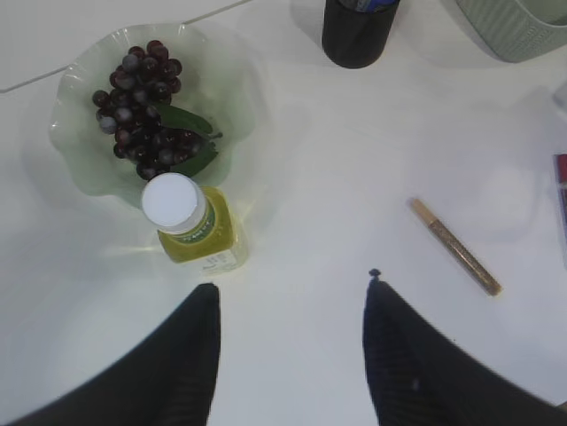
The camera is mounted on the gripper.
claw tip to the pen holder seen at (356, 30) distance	0.424 m
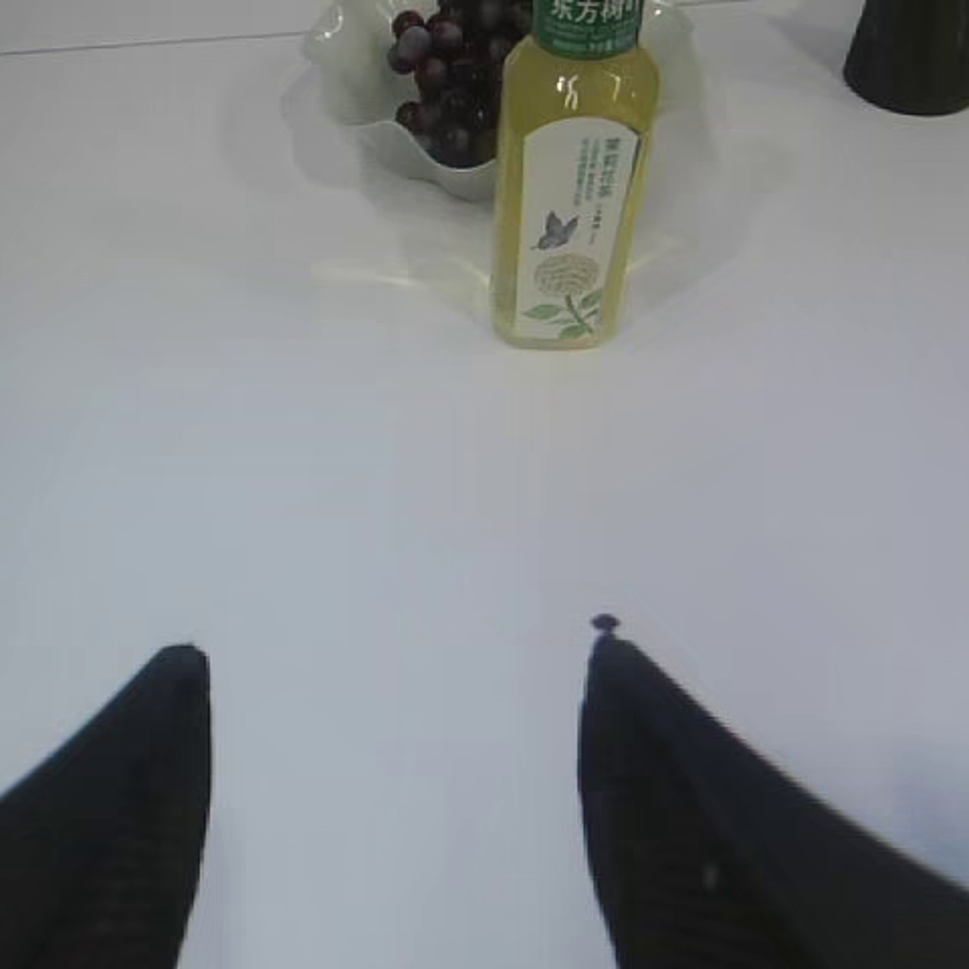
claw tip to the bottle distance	0.328 m
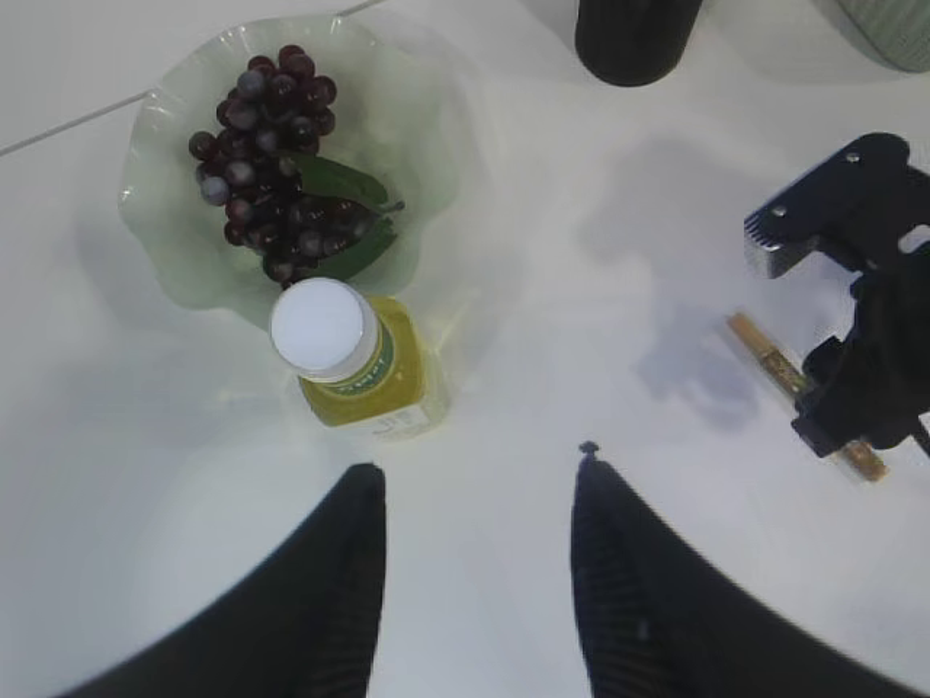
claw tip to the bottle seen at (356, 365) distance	0.177 m
